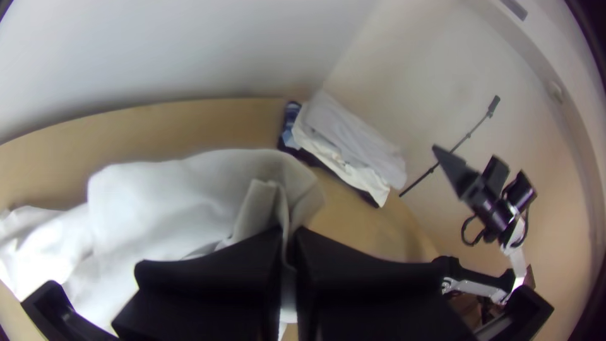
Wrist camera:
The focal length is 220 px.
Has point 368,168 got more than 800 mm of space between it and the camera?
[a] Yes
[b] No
b

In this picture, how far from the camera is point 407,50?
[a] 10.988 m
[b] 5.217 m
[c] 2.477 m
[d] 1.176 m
d

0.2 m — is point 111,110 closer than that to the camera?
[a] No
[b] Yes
a

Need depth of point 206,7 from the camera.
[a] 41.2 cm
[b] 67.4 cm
a

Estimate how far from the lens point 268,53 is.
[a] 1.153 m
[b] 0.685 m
b

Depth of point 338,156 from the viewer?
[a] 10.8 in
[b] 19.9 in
b

